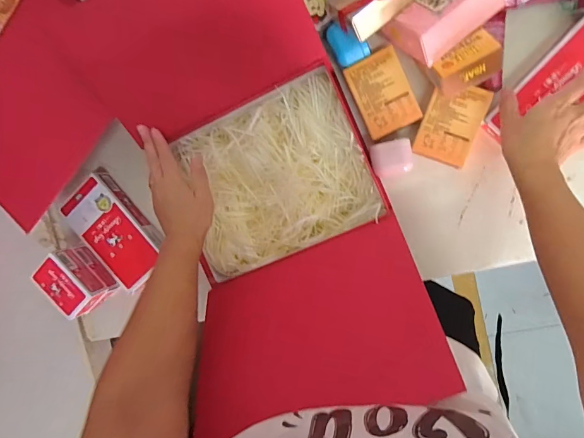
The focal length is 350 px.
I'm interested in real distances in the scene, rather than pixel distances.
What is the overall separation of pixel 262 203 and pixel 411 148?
8.51 inches

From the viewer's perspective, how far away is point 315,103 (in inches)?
17.63

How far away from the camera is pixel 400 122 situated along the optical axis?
45.2cm

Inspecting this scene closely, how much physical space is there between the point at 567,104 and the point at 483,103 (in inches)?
3.77

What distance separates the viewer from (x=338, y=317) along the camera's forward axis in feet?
1.263

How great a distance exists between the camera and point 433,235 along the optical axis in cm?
48.7

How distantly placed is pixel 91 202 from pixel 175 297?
275 millimetres

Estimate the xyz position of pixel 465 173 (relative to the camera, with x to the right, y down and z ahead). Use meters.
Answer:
(0.241, -0.063, 0.469)

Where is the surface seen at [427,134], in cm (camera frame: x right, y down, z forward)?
(17.7, -11.0, 44.3)

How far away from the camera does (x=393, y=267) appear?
0.378 m

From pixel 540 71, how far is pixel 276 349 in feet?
1.504

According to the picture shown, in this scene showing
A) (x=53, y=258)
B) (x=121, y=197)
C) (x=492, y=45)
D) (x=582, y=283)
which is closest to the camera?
(x=582, y=283)

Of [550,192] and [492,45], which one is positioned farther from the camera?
[492,45]

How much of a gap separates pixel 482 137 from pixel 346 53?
0.213 m

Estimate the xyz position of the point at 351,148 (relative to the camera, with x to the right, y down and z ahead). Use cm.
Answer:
(7.4, -8.6, 42.6)

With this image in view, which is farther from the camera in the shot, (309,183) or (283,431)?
(309,183)

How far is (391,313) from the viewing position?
0.356 meters

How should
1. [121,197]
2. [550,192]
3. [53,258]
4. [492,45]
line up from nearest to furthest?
[550,192] → [492,45] → [53,258] → [121,197]

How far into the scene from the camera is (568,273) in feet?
0.971

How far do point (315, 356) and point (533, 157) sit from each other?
307 mm

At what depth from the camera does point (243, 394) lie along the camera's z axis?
37.0 cm

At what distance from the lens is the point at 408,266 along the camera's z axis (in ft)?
1.210

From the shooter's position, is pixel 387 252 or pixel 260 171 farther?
pixel 260 171
